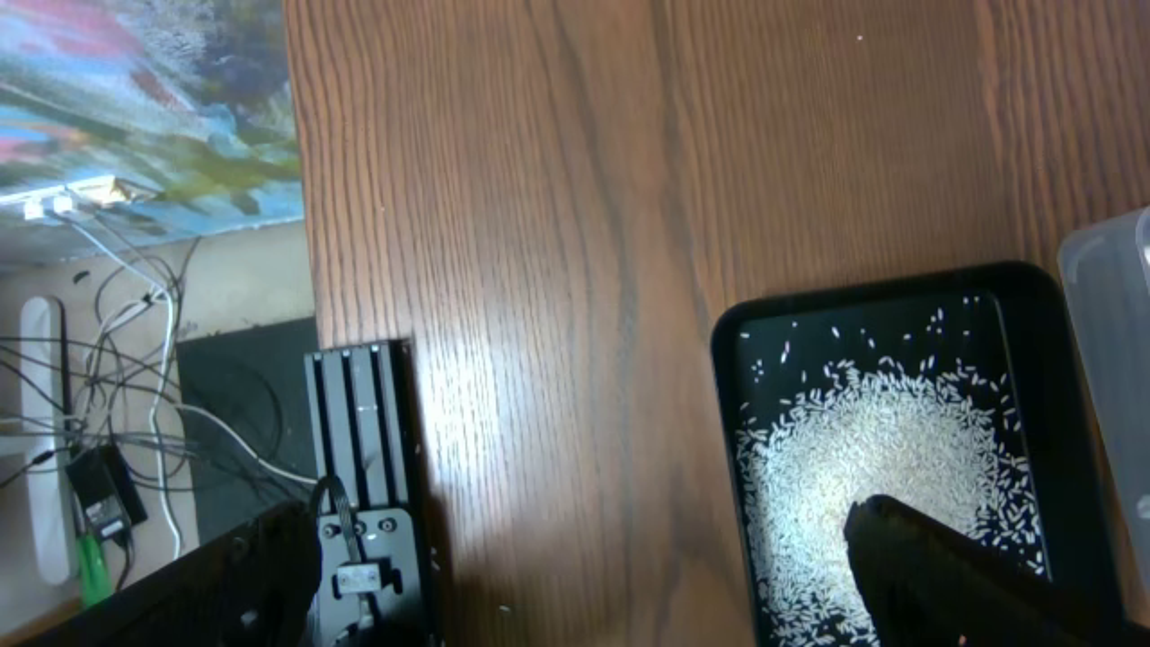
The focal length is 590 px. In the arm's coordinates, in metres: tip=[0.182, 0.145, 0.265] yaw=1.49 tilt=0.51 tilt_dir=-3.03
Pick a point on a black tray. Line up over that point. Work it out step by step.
Black tray: pixel (1028, 353)
Where the gripper would land: (622, 397)
Offset right in the picture ≈ 0.230 m
Offset up in the picture ≈ 0.031 m
Picture right, in the arm's axes = (cos(yaw), sin(yaw)) = (cos(1.49), sin(1.49)) = (0.081, 0.997)
Picture up, in the arm's axes = (-sin(yaw), cos(yaw)) = (-0.997, 0.081)
Move = offset right * picture right + offset up * picture up = 0.230 * (0.081, 0.997) + 0.031 * (-0.997, 0.081) = (-0.012, 0.232) m
Goal = tip + move = (0.182, 0.145) + (-0.012, 0.232) = (0.170, 0.377) m
Distance to move = sqrt((-0.012)^2 + 0.232^2) = 0.232 m
Already lined up (within 0.02 m)? 0.232 >= 0.02, so no
